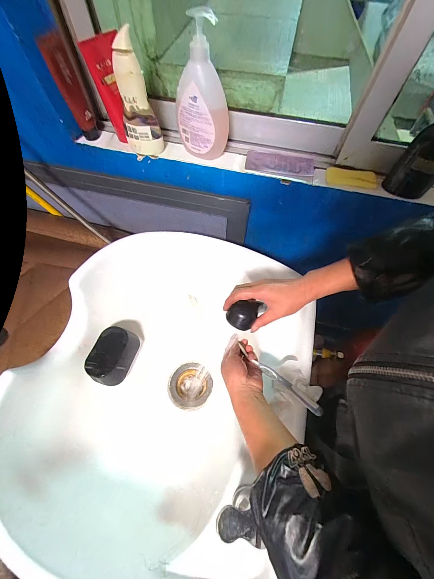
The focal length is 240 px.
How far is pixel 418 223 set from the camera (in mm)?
319

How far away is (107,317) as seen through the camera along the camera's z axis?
597 millimetres

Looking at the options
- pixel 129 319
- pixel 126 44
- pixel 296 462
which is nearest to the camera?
pixel 296 462

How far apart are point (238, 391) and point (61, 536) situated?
33.2 cm

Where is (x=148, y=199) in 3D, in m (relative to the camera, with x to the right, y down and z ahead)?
(-0.169, -0.223, 0.599)

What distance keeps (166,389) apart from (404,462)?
539mm

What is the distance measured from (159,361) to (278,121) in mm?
614

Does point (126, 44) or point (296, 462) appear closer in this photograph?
point (296, 462)

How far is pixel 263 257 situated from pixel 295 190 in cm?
15.5

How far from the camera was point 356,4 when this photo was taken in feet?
5.94

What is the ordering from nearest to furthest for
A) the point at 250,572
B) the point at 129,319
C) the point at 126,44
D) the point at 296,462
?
the point at 296,462 → the point at 250,572 → the point at 126,44 → the point at 129,319

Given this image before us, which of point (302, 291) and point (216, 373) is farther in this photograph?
point (216, 373)

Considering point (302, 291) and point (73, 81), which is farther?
point (73, 81)

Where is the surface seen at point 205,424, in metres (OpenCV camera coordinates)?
(-0.026, 0.313, 0.563)

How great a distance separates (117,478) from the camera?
460 mm

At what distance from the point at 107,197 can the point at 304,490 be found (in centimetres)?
69.2

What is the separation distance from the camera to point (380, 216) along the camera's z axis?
1.635ft

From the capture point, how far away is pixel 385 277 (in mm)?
330

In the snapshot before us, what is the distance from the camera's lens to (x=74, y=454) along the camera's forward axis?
18.07 inches

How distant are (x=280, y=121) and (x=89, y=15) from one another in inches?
15.41

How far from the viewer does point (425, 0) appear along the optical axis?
1.021 feet

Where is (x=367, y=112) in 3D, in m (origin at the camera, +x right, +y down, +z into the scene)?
(0.255, -0.298, 0.410)

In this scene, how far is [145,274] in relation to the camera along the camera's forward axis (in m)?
0.62
